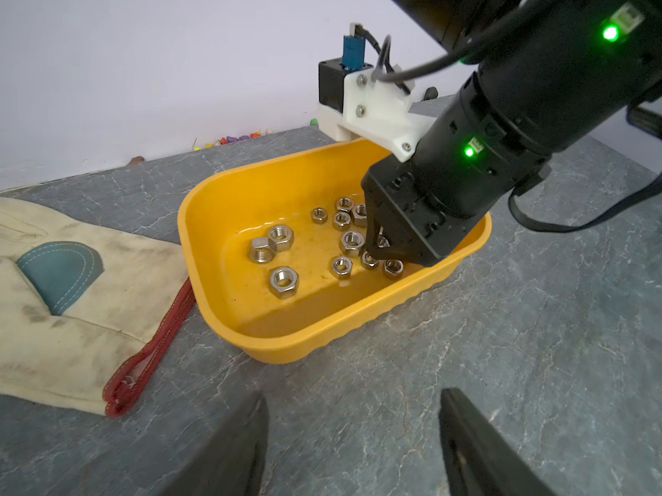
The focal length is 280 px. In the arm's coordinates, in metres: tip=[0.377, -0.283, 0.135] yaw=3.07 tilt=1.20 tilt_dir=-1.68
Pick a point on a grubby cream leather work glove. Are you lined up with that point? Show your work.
Grubby cream leather work glove: at (56, 301)
Going straight down, the gripper lands at: (332, 456)
Gap right in the picture ≈ -0.224 m
Gap up in the picture ≈ 0.090 m
Picture right, in the arm's axes = (cos(yaw), sin(yaw)) = (cos(3.07), sin(3.07)) = (-0.997, 0.072)
Picture up, in the arm's axes = (-sin(yaw), cos(yaw)) = (-0.072, -0.997)
Move = gap right × picture right + gap up × picture up = -0.224 × (-0.997, 0.072) + 0.090 × (-0.072, -0.997) = (0.217, -0.106) m
New position = tip + move = (0.377, -0.283) + (0.217, -0.106) = (0.594, -0.389) m
Distance to move = √(0.217² + (-0.106)²) = 0.242 m
Lined up (within 0.02 m)? 0.242 ≥ 0.02, so no
